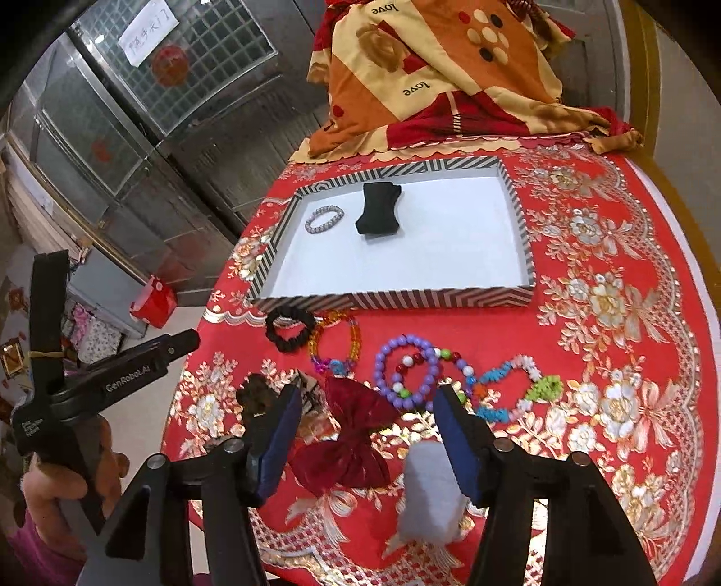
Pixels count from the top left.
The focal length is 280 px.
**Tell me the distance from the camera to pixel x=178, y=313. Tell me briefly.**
80.5 inches from the camera.

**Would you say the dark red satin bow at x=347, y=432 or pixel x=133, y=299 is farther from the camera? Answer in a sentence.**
Pixel x=133, y=299 is farther.

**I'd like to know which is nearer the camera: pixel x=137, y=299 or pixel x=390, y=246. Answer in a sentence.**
It looks like pixel x=390, y=246 is nearer.

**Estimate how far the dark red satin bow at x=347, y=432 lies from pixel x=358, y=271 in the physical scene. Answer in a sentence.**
I'd say 7.5 inches.

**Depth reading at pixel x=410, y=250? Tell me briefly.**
Looks like 12.7 inches.

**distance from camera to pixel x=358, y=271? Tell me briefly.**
13.2 inches from the camera.

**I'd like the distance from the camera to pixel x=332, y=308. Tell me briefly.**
Roughly 12.4 inches from the viewpoint.

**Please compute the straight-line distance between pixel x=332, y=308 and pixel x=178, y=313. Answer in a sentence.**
They're about 92.3 inches apart.

